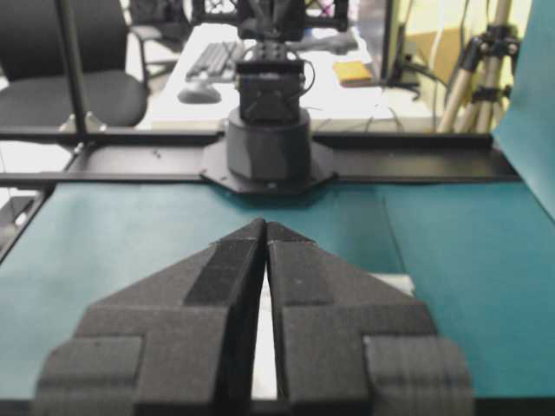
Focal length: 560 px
Given 2200 mm, is the point at (x=340, y=147) nearer the camera than that? Format: JSON
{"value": true}
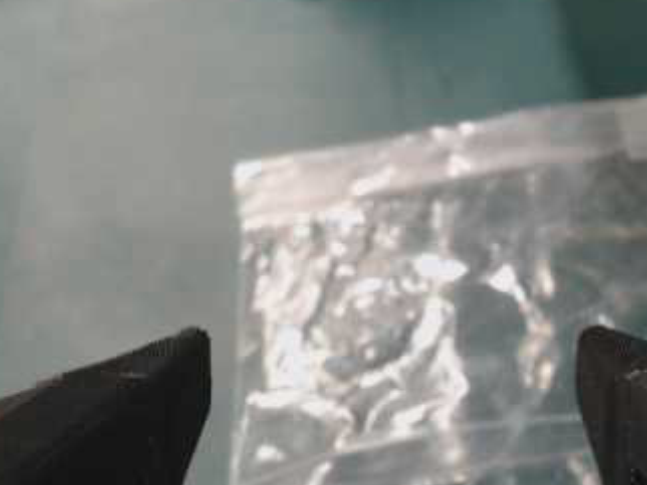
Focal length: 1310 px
Given 900 mm, is the point at (x=294, y=314) nearer the camera than that? Format: JSON
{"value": true}
